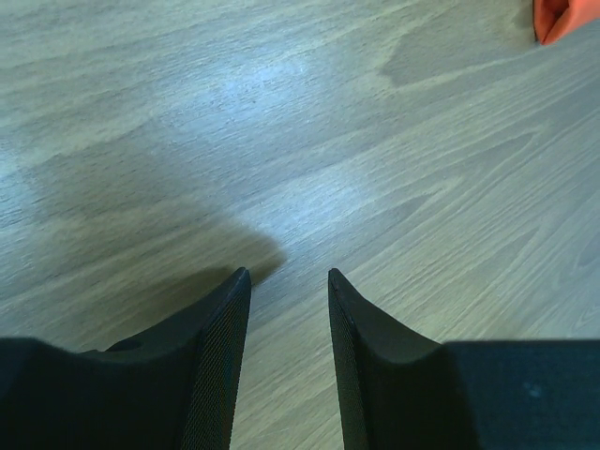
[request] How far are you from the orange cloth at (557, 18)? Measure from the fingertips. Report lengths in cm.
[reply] 22.8 centimeters
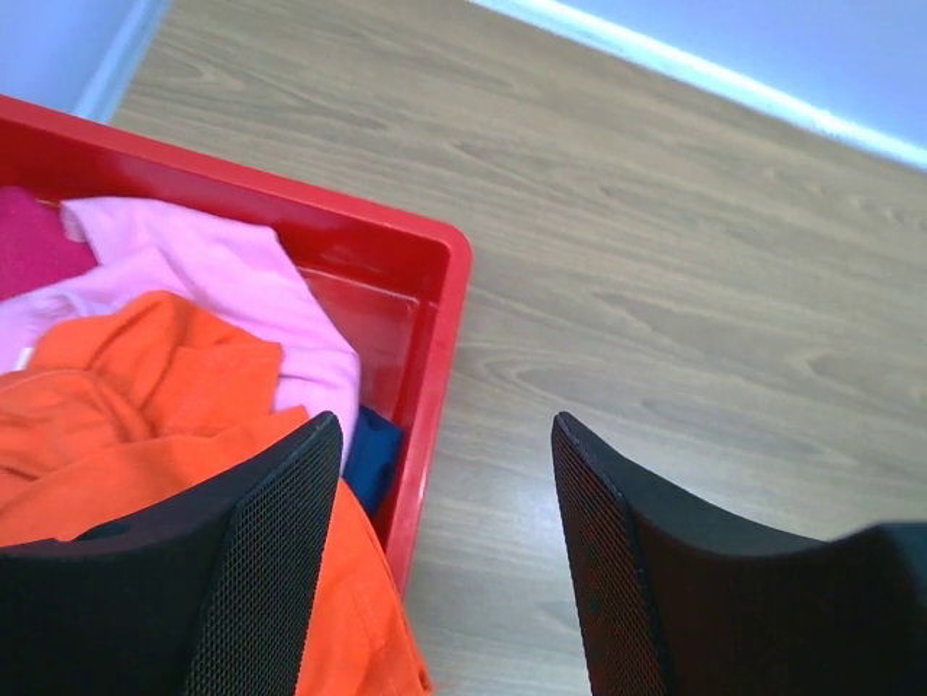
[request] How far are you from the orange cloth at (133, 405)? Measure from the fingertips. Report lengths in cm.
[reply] 17.0 centimeters
